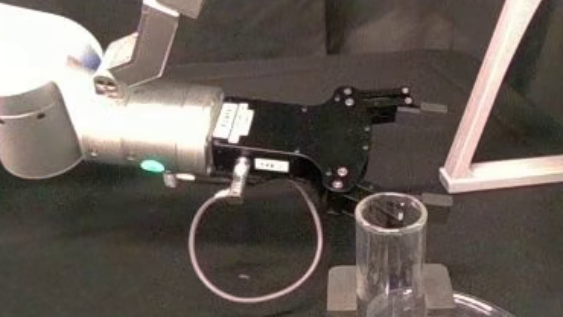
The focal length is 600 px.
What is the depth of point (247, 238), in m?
0.459
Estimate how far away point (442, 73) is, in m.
0.782
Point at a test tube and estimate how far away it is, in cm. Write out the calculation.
Pixel: (396, 250)
Endpoints: (358, 300), (423, 300)
Apparent size = 423 - 358 = 65 px
Real size ≈ 1.5 cm
Distance from the camera = focal length * real size / apparent size = 600 * 1.5 / 65 = 13.8 cm
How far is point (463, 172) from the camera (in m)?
0.534
